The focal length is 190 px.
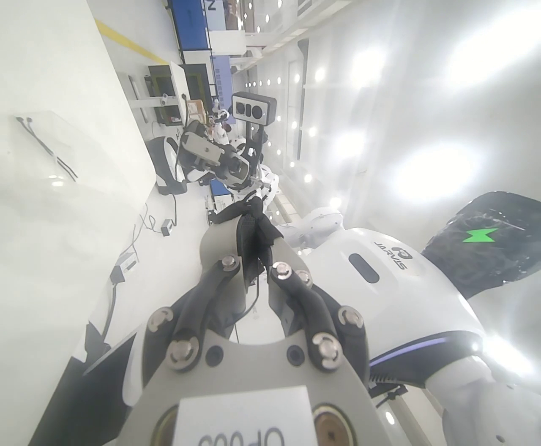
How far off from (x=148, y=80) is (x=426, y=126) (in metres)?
4.316

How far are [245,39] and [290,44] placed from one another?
4.360 ft

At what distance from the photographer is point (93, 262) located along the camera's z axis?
0.327m

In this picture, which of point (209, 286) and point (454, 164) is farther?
point (454, 164)

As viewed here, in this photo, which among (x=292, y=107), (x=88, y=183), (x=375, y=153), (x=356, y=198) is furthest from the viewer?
(x=292, y=107)

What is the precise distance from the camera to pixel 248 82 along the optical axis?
6.095m

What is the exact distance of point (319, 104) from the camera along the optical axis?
500.1 centimetres

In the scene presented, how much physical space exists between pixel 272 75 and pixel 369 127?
3863mm

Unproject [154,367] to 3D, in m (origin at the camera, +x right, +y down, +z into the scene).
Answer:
(-0.035, 0.048, 0.062)

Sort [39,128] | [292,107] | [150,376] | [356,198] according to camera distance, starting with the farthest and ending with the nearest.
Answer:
[292,107]
[356,198]
[39,128]
[150,376]

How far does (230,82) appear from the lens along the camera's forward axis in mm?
5571

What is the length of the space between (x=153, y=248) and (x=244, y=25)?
6582mm

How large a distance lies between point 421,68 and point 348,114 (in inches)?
54.89

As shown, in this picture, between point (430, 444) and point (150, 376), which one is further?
point (430, 444)

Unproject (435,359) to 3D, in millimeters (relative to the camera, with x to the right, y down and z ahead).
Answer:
(268, 210, 287)

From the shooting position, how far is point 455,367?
282 millimetres

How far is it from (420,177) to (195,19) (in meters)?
5.954

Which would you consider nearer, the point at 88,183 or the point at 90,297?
the point at 90,297

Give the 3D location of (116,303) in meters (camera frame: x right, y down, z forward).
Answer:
(-1.023, 0.582, 1.347)

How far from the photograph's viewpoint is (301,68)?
17.543 feet

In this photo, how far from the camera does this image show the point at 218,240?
0.369ft

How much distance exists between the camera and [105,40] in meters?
1.816

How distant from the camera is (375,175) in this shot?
3947 millimetres
